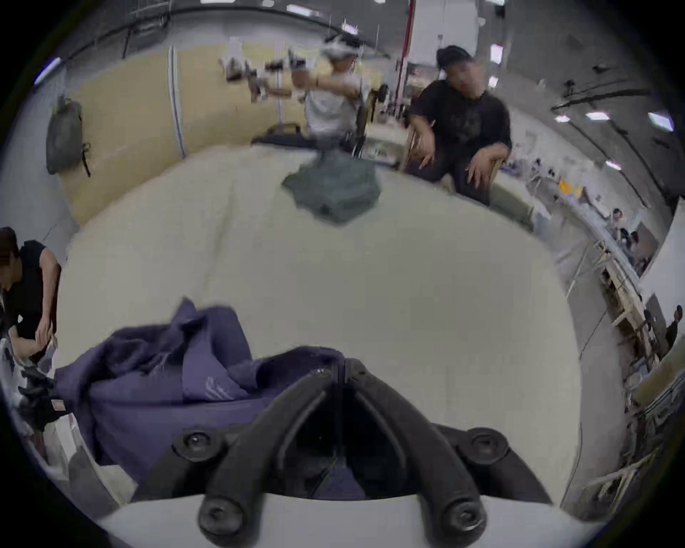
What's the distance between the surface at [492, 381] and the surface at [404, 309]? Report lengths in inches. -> 7.4 inches
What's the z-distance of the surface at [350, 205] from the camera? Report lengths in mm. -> 456 millimeters
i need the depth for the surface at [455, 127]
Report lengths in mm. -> 791 millimeters
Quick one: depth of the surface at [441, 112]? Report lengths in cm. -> 76.5 centimeters
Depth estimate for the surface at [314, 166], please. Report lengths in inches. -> 22.3 inches
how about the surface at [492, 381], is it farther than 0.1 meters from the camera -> yes
